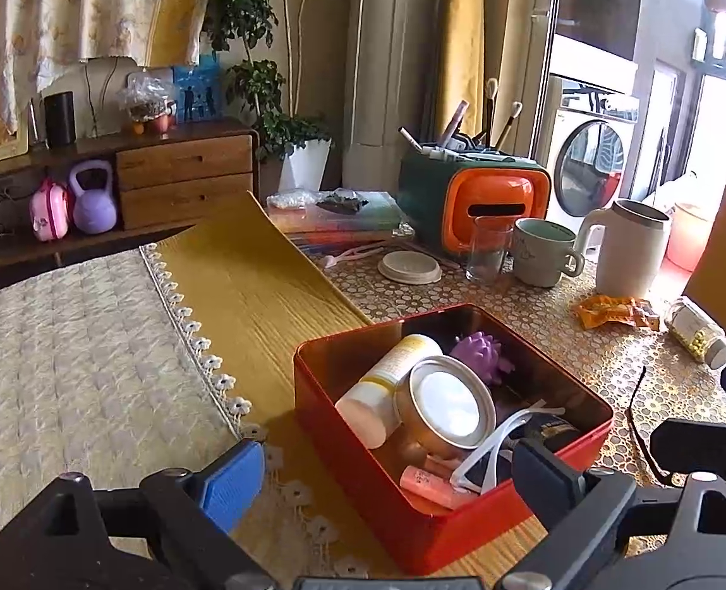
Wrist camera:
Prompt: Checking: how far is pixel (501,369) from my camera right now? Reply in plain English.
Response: Along the camera's viewing axis, pixel (501,369) is 0.39 metres out.

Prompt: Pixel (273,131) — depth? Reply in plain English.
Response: Relative to the camera, pixel (273,131) sits at a depth of 1.66 metres.

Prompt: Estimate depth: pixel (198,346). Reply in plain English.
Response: The distance between the camera and pixel (198,346) comes out to 0.45 metres.

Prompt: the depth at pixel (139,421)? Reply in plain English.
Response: The range from the camera to pixel (139,421) is 0.36 metres.

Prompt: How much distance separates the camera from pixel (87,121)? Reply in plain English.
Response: Measured from the camera, pixel (87,121) is 1.61 metres away.

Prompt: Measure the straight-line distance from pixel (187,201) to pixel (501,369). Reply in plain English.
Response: Measured in 3D, the distance from pixel (187,201) to pixel (501,369) is 1.50 metres.

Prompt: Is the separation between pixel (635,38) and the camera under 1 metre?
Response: No.

